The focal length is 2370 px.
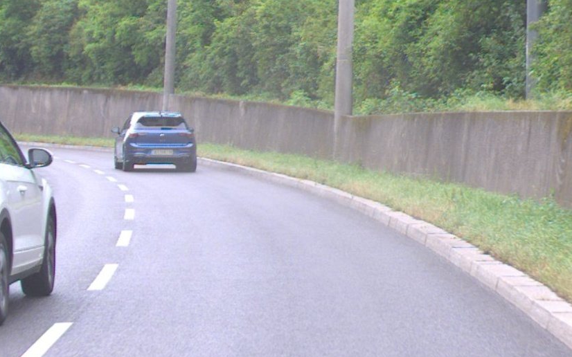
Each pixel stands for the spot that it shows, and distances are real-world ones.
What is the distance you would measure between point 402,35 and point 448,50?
380cm

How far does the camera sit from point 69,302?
1857 centimetres

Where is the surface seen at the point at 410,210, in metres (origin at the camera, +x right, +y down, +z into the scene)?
(1.63, 0.42, 31.07)

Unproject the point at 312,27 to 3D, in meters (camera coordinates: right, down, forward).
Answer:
(0.75, -4.30, 67.92)

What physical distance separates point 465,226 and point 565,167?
6.67 ft

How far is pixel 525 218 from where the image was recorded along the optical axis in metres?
24.8

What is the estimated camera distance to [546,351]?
574 inches

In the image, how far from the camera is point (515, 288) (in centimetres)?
1919

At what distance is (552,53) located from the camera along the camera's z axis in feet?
120

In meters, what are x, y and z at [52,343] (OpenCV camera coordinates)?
(-1.51, 1.06, 15.47)

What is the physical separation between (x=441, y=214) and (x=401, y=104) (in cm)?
1984

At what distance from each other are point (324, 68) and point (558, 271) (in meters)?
47.9

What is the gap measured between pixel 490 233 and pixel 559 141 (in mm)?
4403

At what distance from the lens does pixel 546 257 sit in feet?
65.0

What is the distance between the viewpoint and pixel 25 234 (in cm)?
1529

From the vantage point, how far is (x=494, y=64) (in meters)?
43.1

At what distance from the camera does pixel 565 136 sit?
27.8 m

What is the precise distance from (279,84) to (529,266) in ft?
181

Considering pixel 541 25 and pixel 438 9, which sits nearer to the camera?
pixel 541 25
